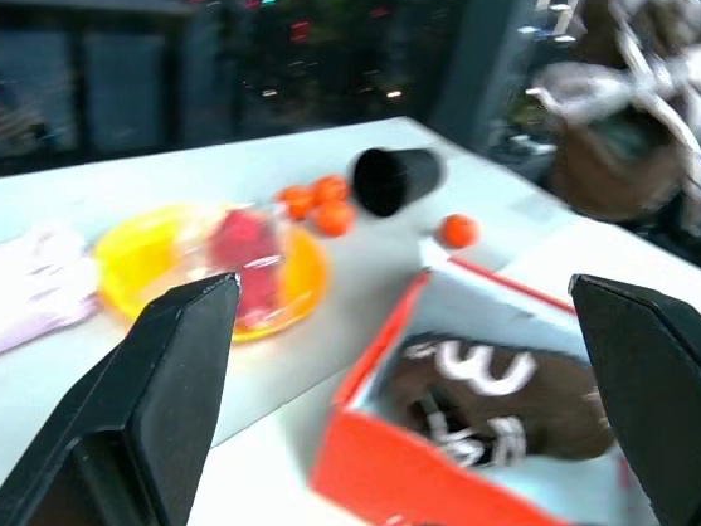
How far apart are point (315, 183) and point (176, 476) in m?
0.582

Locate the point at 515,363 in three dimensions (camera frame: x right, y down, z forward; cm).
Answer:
(11.2, 6.8, 33.1)

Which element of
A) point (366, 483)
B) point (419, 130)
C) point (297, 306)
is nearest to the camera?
point (366, 483)

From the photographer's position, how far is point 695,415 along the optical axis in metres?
0.065

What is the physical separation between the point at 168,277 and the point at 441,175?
0.357 meters

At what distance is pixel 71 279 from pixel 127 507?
0.324m

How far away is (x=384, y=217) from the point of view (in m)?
0.600

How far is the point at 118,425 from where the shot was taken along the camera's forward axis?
59 millimetres

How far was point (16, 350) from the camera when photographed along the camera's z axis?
341 millimetres

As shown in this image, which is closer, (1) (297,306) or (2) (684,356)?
(2) (684,356)

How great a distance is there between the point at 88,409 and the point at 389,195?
0.565 metres

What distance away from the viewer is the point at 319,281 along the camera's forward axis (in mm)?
441

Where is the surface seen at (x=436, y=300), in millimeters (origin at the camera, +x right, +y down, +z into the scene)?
(64, 28, 369)

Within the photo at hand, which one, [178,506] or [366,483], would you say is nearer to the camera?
[178,506]

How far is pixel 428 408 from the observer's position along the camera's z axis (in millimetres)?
314

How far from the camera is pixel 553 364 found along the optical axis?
1.074 ft

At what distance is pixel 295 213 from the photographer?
1.785ft
